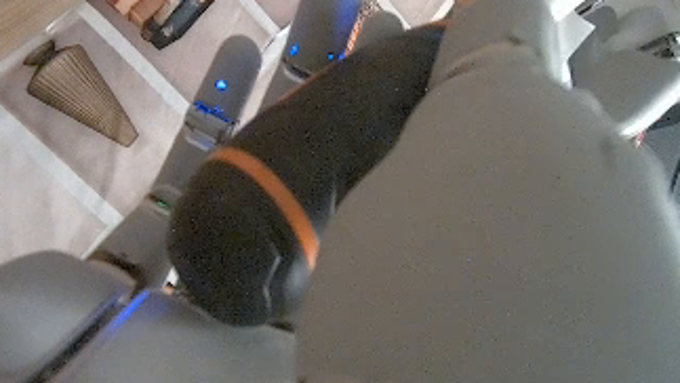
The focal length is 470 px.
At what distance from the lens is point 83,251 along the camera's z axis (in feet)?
1.608

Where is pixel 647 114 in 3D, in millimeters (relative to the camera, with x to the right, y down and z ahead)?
(170, -39, 282)

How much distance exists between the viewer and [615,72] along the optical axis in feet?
0.963

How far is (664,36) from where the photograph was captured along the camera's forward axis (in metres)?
0.296

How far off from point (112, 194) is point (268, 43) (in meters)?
0.282

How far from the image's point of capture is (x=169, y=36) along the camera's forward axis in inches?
22.57

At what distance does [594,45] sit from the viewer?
1.022 ft

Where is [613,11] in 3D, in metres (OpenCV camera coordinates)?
(0.164, -0.100, 0.307)

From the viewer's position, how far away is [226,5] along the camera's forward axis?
62.7cm

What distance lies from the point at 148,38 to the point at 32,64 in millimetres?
131

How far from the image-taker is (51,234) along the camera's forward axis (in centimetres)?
47.7

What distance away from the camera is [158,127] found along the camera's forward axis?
0.550 m

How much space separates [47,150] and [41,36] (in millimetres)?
120

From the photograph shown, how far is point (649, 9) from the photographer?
29.8cm

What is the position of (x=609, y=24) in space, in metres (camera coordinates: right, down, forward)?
(0.163, -0.094, 0.308)
